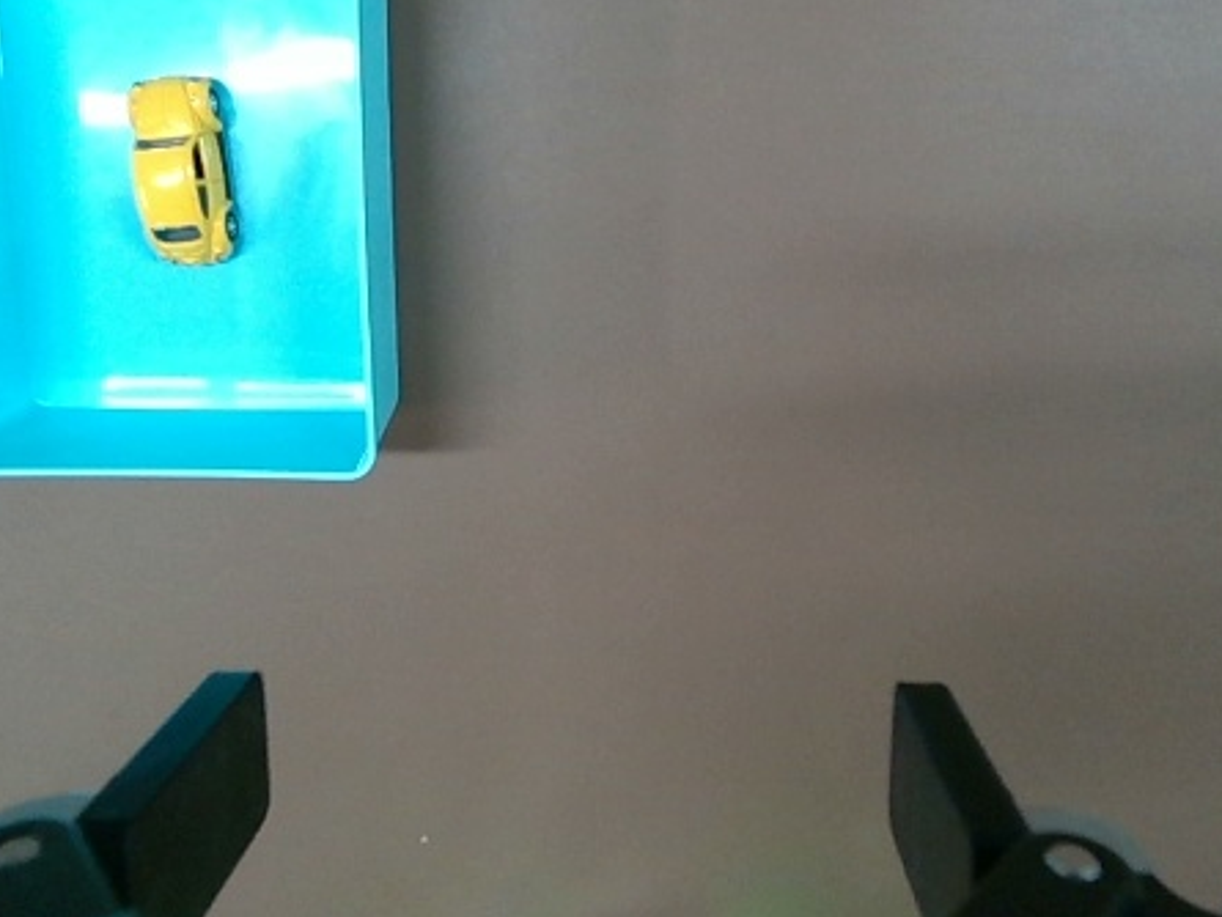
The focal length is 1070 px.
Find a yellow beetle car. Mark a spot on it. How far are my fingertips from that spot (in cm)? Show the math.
Where the fingertips would meet: at (581, 743), depth ≈ 16.4 cm
Yellow beetle car: at (185, 204), depth ≈ 57.6 cm
Ahead = object depth - fingertip depth = 57.6 - 16.4 = 41.2 cm
Right of the fingertips ≈ -24.1 cm
Down from the fingertips ≈ -13.6 cm
Straight-line distance = sqrt(ahead^2 + right^2 + down^2) = sqrt(41.2^2 + (-24.1)^2 + (-13.6)^2) = 49.6 cm
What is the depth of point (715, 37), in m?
0.599
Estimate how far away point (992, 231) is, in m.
0.622
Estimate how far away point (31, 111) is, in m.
0.602
